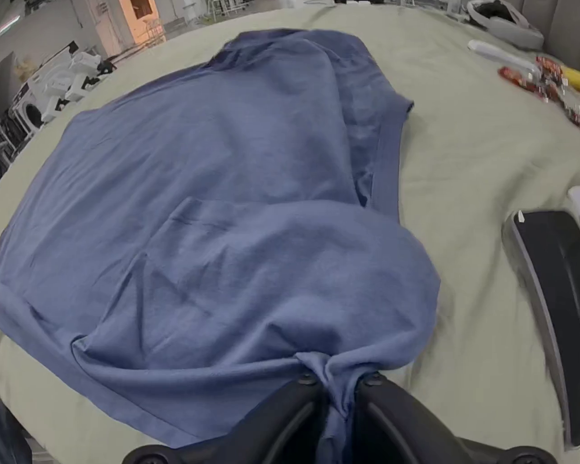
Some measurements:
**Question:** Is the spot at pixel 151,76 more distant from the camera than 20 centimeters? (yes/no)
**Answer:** Yes

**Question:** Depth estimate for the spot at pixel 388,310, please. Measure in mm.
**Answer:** 100 millimeters

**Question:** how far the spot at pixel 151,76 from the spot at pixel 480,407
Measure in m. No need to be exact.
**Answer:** 0.70 meters

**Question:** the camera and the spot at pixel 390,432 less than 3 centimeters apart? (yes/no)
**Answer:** No

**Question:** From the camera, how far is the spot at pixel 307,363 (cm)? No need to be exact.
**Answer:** 10 centimeters

